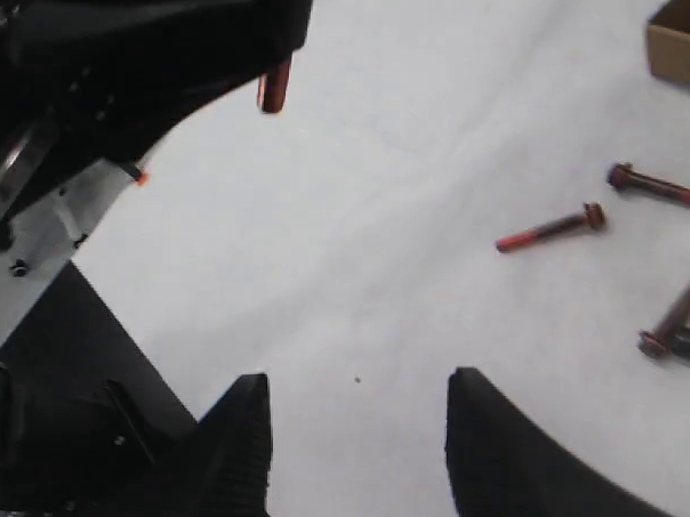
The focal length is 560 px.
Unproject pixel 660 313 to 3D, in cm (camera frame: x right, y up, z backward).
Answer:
(19.4, -3.4, -34.6)

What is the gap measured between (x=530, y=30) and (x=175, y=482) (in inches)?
19.80

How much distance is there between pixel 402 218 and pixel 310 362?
0.144 m

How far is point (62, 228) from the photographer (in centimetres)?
238.9

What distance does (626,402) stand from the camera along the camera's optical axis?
33.7cm

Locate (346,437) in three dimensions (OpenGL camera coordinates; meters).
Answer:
(0.001, -0.134, -0.425)

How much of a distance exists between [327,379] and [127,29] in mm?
350

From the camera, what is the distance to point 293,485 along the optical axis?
1.424 feet

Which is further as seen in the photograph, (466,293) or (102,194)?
(102,194)

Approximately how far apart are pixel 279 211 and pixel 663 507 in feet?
1.289

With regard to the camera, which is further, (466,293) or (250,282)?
(250,282)

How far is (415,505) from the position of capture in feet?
1.246

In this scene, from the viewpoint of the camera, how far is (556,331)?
37.4cm

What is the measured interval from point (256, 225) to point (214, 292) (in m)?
0.080

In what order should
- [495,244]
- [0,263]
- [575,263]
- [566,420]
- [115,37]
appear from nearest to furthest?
[115,37]
[566,420]
[575,263]
[495,244]
[0,263]

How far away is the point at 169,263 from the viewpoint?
62.0 cm

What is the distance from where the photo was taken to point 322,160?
0.559m

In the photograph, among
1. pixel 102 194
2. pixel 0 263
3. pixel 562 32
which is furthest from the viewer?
pixel 0 263

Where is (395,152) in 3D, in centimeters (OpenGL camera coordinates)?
(4.7, 9.8, -51.2)

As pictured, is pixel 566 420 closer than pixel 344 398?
Yes

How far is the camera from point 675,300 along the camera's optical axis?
344 mm

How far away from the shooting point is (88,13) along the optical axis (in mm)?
145

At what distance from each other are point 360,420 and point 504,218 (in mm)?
188
